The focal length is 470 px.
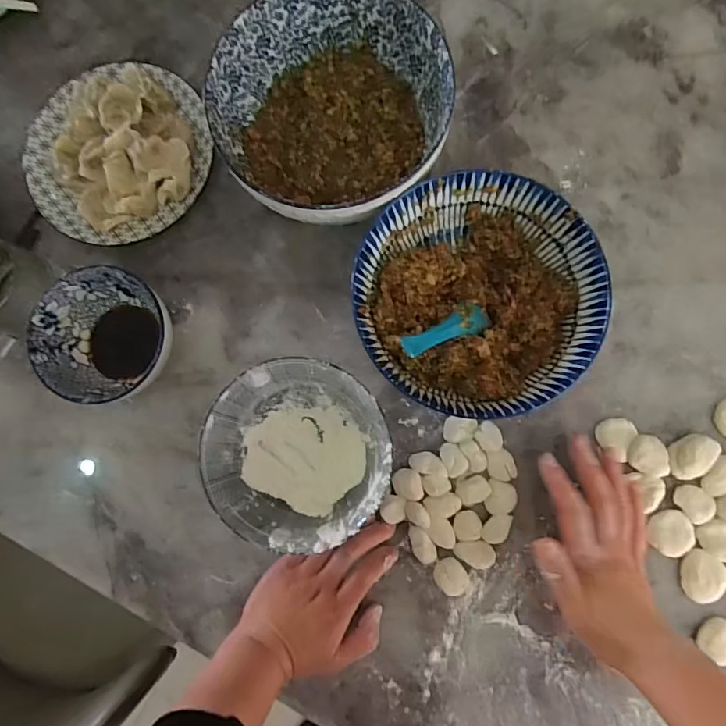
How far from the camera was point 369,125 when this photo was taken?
451 mm

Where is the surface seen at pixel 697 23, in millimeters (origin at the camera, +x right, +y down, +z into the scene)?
(351, -356, 497)

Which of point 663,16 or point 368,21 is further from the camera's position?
point 663,16

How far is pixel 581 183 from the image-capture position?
0.48 metres

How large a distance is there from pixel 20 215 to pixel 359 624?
0.55 m

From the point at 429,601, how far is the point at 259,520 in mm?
179

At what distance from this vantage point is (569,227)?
0.40 metres

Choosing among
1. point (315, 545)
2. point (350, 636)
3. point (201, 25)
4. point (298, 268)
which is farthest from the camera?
point (201, 25)

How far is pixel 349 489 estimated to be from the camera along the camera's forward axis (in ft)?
1.42

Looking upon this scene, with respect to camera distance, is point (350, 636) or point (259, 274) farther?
point (259, 274)

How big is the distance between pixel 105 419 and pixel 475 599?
0.40 meters

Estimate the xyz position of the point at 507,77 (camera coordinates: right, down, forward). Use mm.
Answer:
(154, -303, 504)

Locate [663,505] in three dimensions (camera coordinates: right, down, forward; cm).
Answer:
(27.7, 13.1, 43.6)

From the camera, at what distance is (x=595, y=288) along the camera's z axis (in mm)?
392

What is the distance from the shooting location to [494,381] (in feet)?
1.31

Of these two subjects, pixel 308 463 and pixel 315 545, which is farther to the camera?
pixel 308 463

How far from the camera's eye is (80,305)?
467 millimetres

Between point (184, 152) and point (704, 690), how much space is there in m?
0.62

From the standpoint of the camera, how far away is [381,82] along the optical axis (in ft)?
1.51

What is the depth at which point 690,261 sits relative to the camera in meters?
0.47

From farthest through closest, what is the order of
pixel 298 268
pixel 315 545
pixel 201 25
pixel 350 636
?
1. pixel 201 25
2. pixel 298 268
3. pixel 350 636
4. pixel 315 545

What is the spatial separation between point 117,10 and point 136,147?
8.22 inches

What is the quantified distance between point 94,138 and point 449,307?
40.3 cm
